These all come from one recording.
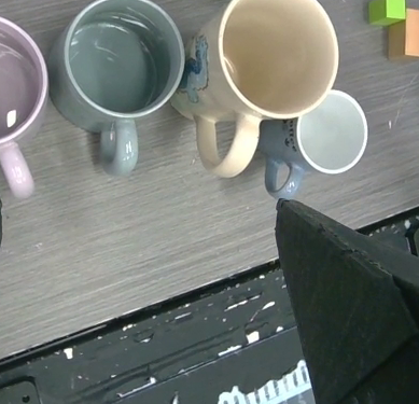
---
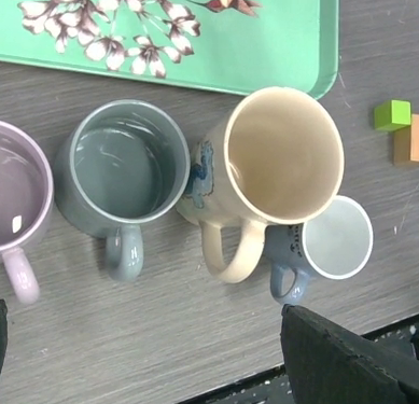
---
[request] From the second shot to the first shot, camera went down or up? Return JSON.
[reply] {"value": "down"}
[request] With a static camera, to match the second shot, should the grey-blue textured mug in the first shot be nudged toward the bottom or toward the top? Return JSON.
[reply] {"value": "toward the bottom"}
